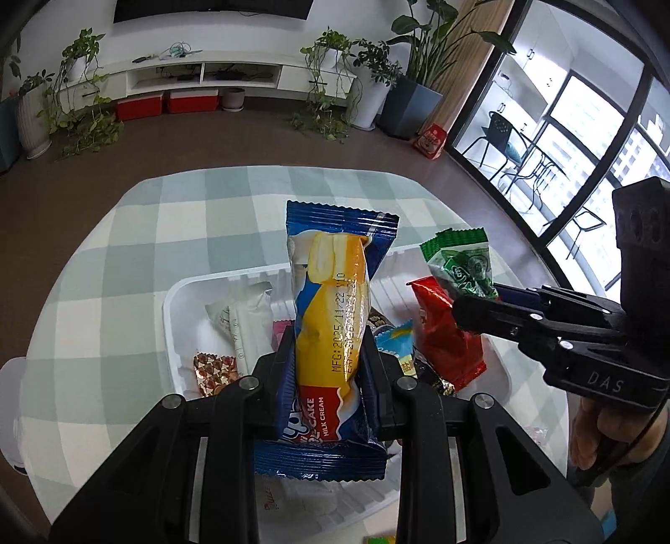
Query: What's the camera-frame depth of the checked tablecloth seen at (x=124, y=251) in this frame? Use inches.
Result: The camera is 7.7 inches from the checked tablecloth seen at (x=124, y=251).
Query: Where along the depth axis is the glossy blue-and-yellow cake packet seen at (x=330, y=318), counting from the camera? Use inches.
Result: That's 4.1 inches.
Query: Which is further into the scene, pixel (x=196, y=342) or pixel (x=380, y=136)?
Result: That's pixel (x=380, y=136).
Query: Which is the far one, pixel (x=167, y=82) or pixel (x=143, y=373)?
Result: The farther one is pixel (x=167, y=82).
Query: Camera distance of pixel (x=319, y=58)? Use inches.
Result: Maybe 49.3 inches.
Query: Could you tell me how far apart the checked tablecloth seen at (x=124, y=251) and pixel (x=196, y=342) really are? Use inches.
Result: ~4.8 inches
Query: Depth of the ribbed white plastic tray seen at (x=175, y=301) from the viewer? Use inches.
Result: Approximately 6.3 inches.
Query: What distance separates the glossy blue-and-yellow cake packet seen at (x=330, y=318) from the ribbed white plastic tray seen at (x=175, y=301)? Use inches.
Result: I'd say 4.8 inches.
